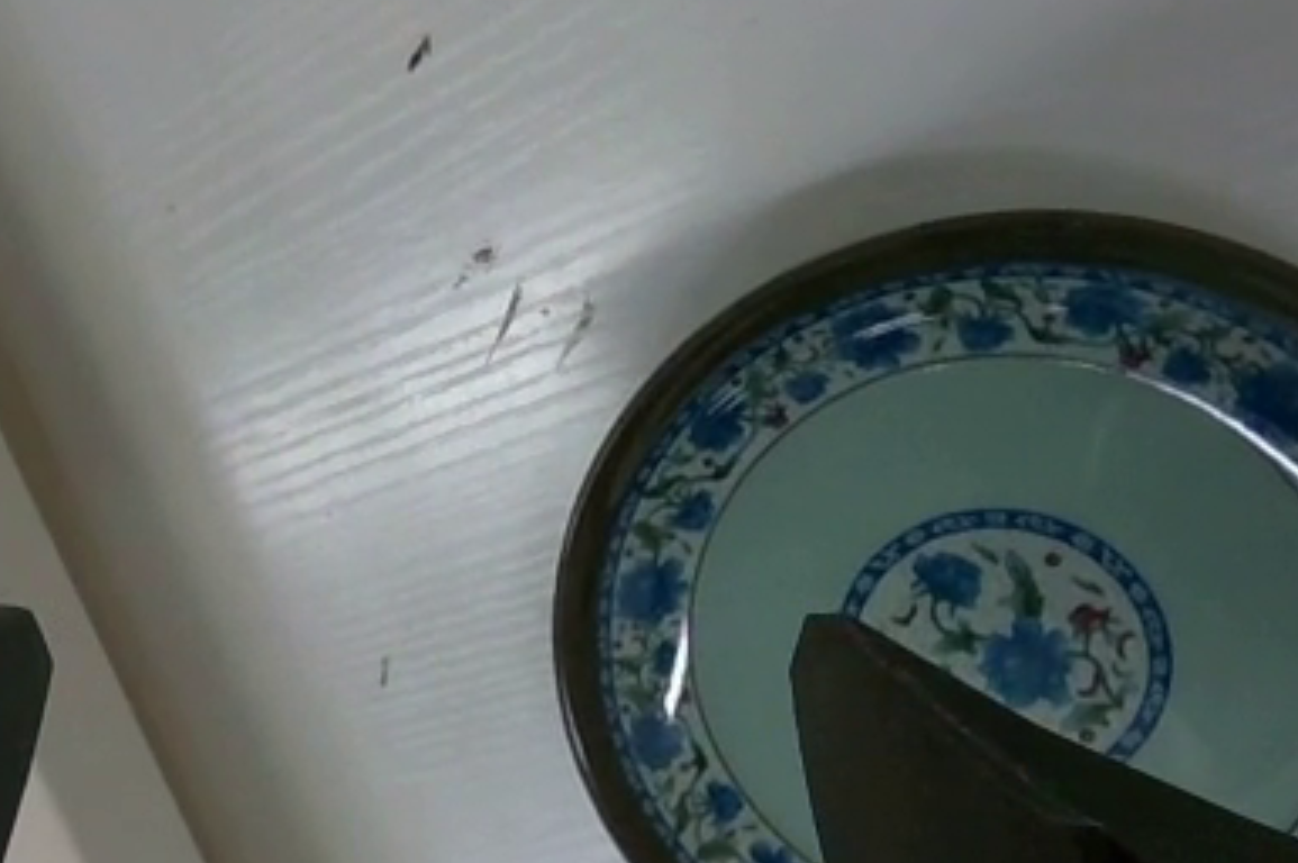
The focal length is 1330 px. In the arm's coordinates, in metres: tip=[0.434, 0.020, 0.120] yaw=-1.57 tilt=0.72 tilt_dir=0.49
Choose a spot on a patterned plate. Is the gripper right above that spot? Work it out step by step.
Patterned plate: at (1127, 470)
Going straight down, the gripper lands at: (625, 473)
Error right in the image ≈ 0.078 m
Error up in the image ≈ 0.005 m
Image right, in the arm's axes = (cos(yaw), sin(yaw)) = (cos(-1.57), sin(-1.57)) = (0.001, -1.000)
Image up, in the arm's axes = (-sin(yaw), cos(yaw)) = (1.000, 0.001)
Move = error right × image right + error up × image up = 0.078 × (0.001, -1.000) + 0.005 × (1.000, 0.001) = (0.005, -0.078) m
Target = tip + move = (0.434, 0.020) + (0.005, -0.078) = (0.439, -0.058) m
Length of the move = √(0.005² + (-0.078)²) = 0.078 m
Lined up (within 0.02 m)? 0.078 ≥ 0.02, so no
